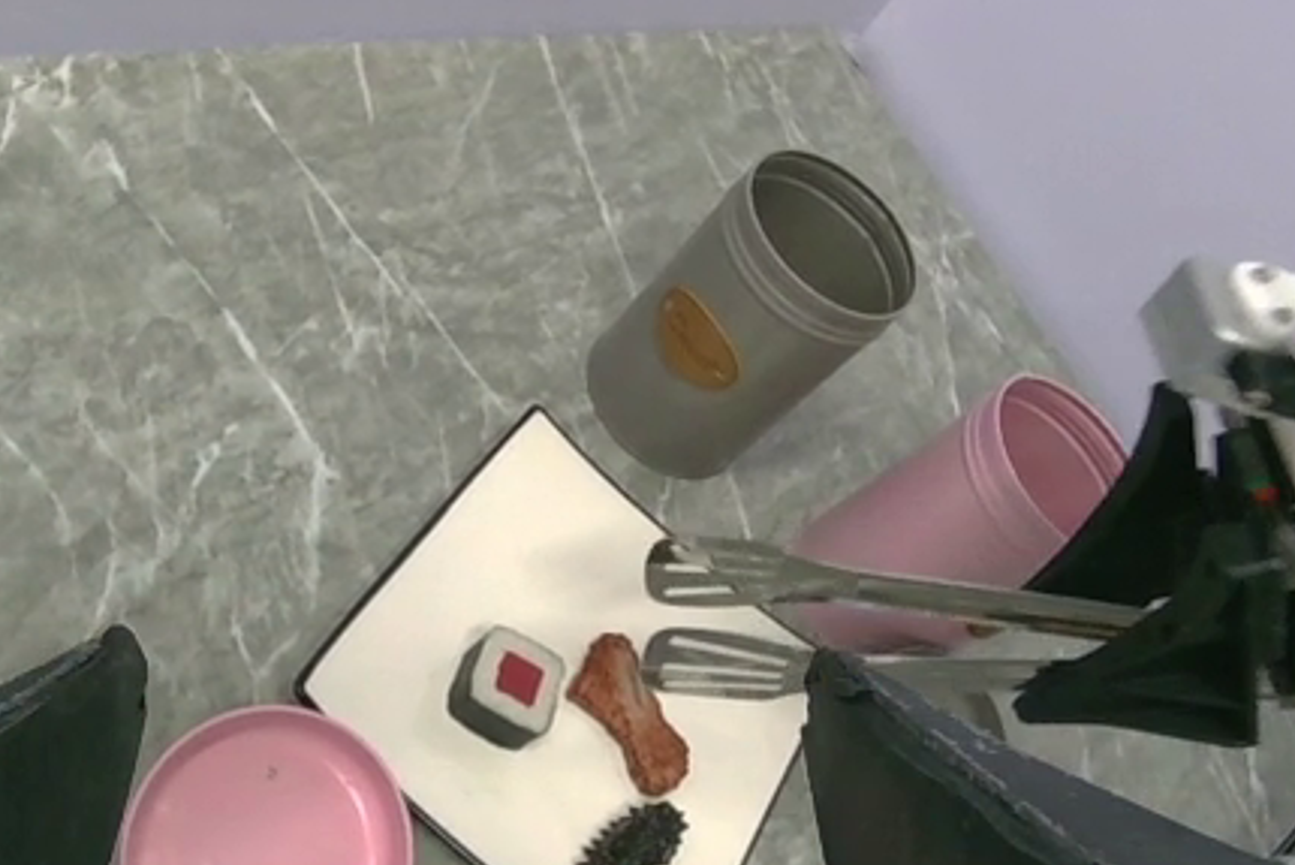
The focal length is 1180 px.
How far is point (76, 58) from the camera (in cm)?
61.2
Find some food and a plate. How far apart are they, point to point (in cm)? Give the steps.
Food: pixel (624, 709), depth: about 56.1 cm
Plate: pixel (495, 553), depth: about 57.3 cm
Offset in the image plane: about 9.6 cm
Depth offset = 57.3 - 56.1 = 1.2 cm
Total distance = sqrt(offset in the image plane^2 + depth offset^2) = sqrt(9.6^2 + 1.2^2) = 9.7 cm
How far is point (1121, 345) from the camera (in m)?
0.935
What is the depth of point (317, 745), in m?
0.478
